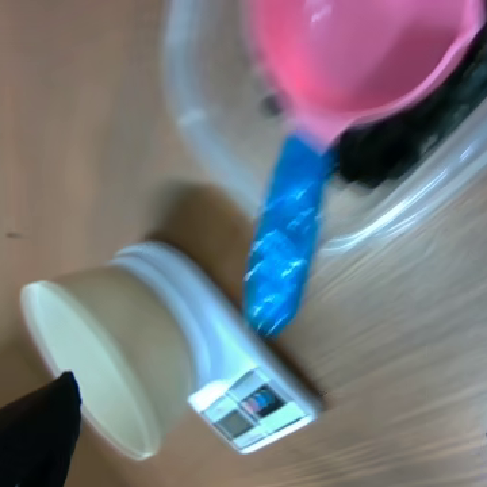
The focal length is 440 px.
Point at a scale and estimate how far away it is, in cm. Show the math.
Location: (252, 401)
Endpoints: (119, 253), (284, 436)
Size in the image = √((284 - 119)² + (436 - 253)²) = 246 px
True size ≈ 21.2 cm
Depth = focal length × true size / size in the image = 440 × 21.2 / 246 = 37.9 cm
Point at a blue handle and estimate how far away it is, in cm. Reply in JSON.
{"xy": [286, 238], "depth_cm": 17.8}
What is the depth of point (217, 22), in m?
0.246
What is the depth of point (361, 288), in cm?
26.8
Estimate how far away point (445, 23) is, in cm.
14.7
